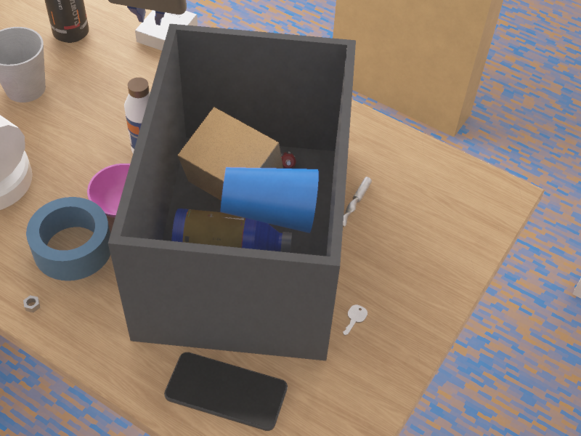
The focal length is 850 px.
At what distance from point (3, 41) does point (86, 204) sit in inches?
14.02

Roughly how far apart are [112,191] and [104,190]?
0.011m

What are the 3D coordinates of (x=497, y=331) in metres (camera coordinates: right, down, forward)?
(0.535, 0.293, 2.180)

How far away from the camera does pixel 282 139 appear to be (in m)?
1.322

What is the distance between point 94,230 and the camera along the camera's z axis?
1166 mm

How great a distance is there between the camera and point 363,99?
2684 mm

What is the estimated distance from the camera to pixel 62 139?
1332 millimetres

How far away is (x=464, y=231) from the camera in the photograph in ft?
4.097

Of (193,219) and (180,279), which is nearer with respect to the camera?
(180,279)

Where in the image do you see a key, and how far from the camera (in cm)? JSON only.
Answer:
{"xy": [355, 317], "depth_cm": 114.9}

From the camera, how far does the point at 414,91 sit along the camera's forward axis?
2556mm

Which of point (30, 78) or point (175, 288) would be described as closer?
point (175, 288)

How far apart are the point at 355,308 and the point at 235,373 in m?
0.191

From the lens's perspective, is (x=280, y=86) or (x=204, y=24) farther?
(x=204, y=24)

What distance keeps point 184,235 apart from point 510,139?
168.8 centimetres

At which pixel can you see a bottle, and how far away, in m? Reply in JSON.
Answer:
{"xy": [227, 231], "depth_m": 1.149}

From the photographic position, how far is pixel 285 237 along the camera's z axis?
116.6 cm

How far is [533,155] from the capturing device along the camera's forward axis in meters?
2.560

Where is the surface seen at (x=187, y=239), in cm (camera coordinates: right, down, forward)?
(-14.0, 2.9, 115.0)
